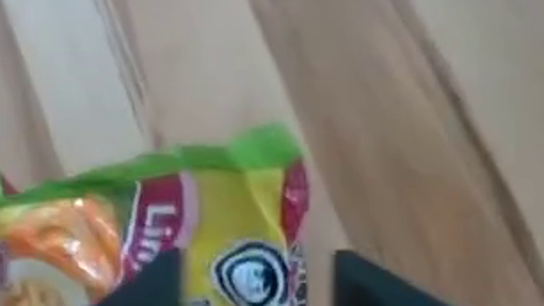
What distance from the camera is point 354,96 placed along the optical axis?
6.59 inches

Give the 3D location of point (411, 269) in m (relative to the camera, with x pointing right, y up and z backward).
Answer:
(0.038, -0.032, -0.163)

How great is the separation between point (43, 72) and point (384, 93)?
124 mm

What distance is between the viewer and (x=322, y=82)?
0.171 metres

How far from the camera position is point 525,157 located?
15.3 cm

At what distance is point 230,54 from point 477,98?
72mm

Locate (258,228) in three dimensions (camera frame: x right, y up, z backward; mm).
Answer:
(-4, -19, -145)

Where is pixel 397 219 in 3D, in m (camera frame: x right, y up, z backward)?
(0.034, -0.019, -0.164)

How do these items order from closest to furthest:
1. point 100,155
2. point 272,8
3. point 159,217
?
1. point 159,217
2. point 272,8
3. point 100,155

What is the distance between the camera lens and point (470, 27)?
0.514 ft

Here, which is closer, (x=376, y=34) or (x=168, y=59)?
(x=376, y=34)

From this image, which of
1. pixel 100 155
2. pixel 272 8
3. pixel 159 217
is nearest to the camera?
pixel 159 217

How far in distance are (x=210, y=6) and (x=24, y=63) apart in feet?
0.264

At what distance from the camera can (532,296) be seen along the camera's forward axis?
0.153m

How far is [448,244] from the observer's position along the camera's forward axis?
0.524 ft

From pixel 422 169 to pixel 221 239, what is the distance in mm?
58

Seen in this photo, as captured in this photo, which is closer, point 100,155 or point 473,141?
point 473,141

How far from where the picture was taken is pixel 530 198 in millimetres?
153

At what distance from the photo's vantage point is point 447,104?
0.159m

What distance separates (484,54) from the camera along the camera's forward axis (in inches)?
6.13

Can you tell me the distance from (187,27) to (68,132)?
60mm

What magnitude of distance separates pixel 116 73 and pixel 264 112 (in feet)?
0.185

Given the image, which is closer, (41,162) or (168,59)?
(168,59)
